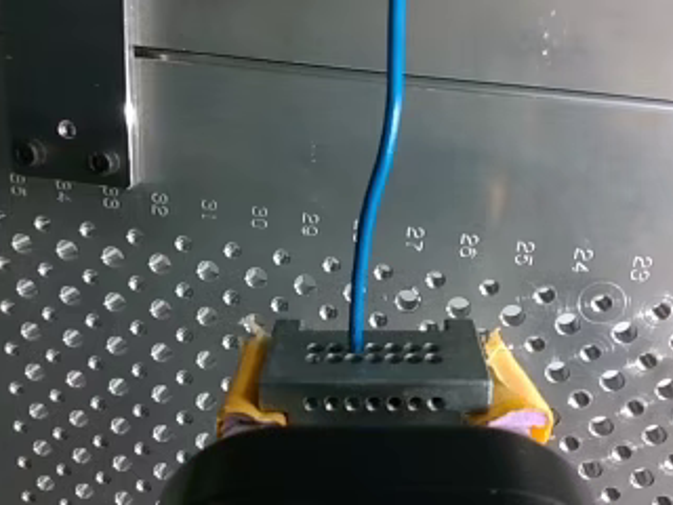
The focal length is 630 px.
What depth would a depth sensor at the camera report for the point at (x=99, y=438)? About 295 mm.
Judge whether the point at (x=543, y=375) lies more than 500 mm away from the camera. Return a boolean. False
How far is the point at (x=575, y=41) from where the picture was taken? Maybe 202 mm.
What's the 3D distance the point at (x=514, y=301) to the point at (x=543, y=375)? 32 mm
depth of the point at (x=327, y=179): Depth: 233 mm.
